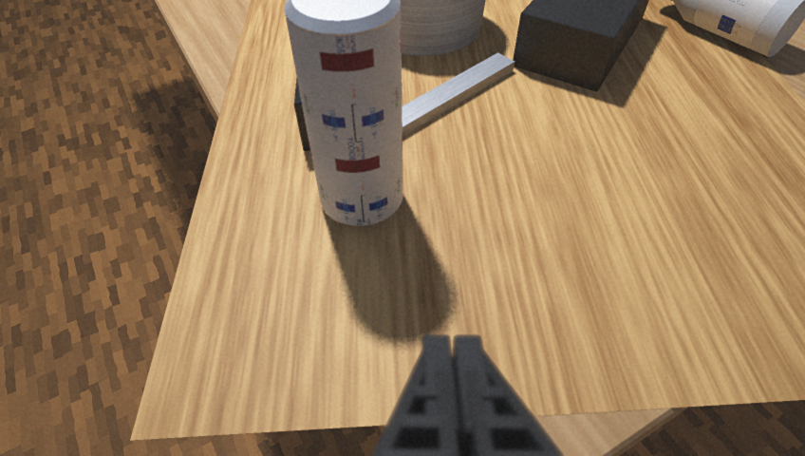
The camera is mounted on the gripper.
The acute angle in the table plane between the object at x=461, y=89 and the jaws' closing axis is 43 degrees.
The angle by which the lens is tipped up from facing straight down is 40 degrees.
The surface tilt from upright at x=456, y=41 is 5 degrees.
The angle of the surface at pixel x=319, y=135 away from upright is 0 degrees.
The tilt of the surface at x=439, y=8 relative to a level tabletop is 89 degrees.
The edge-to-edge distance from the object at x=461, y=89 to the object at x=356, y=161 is 32 mm.
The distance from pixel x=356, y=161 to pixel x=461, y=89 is 158 mm.
